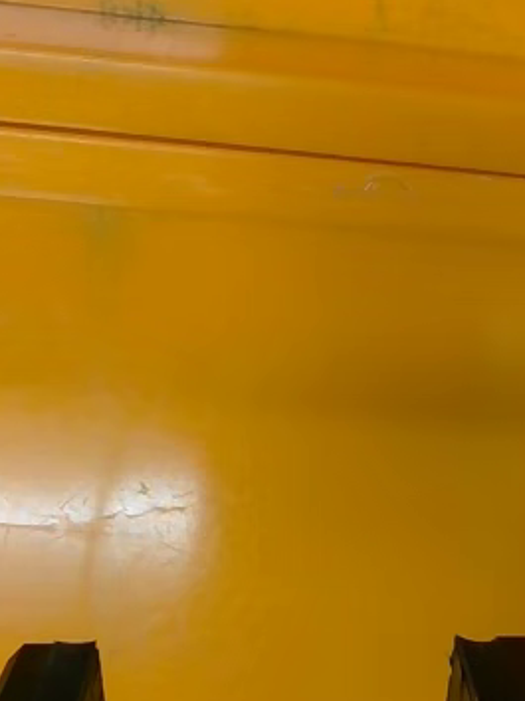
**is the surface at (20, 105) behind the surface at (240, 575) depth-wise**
No

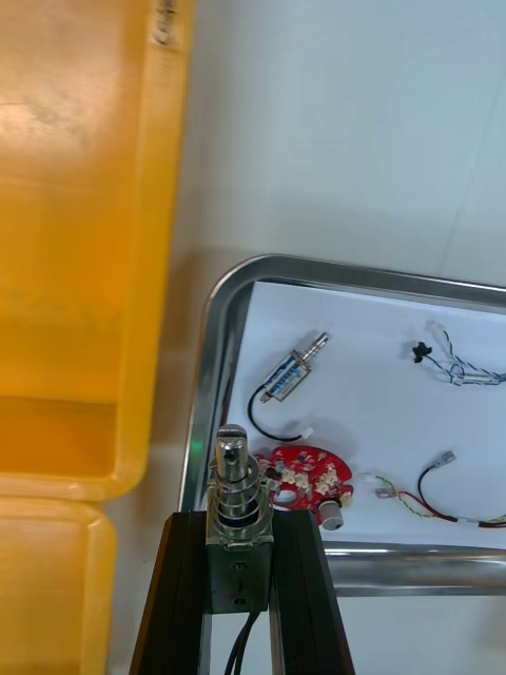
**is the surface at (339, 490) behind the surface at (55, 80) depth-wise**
Yes

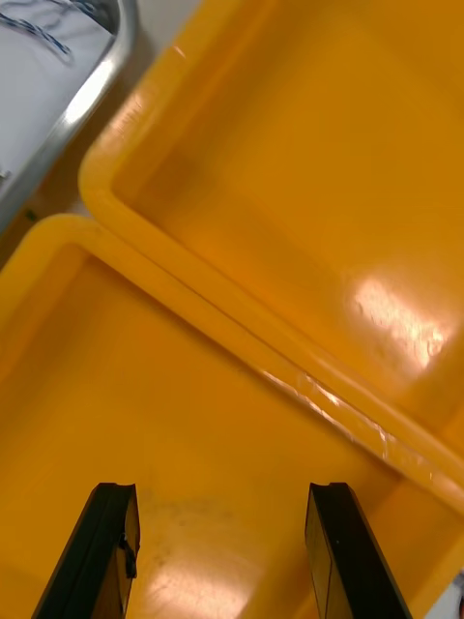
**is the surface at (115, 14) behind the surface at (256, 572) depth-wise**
No

